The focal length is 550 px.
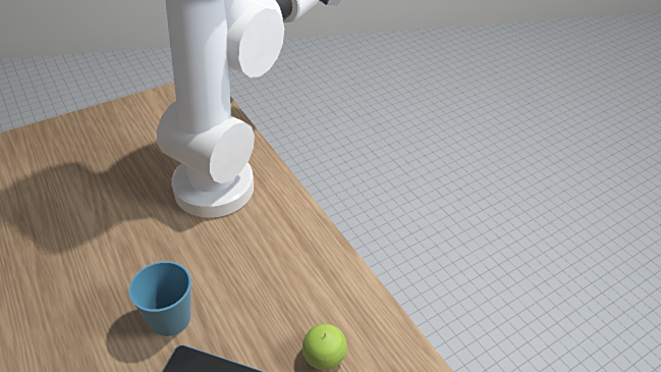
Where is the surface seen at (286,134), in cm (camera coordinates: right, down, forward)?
(-19.2, -22.8, 243.6)

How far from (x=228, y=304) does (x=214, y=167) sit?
0.679 feet

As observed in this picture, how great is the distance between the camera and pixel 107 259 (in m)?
0.870

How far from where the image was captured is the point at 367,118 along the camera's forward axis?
2529 millimetres

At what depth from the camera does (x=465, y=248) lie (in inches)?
79.22

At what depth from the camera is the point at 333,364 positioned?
72.4cm

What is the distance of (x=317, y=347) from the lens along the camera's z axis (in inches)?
28.29

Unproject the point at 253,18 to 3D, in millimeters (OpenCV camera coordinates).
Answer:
(-108, -233, 773)

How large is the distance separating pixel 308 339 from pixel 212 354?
13.6 centimetres

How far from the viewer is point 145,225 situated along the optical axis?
36.23 inches

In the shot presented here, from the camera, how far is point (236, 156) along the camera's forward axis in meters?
0.892

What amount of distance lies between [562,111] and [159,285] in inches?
91.35

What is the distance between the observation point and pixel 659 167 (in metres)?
2.354

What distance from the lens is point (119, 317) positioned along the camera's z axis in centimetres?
79.9

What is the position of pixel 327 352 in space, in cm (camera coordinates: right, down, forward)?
(-0.4, 21.4, 71.6)

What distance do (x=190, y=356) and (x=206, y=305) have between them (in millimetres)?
86
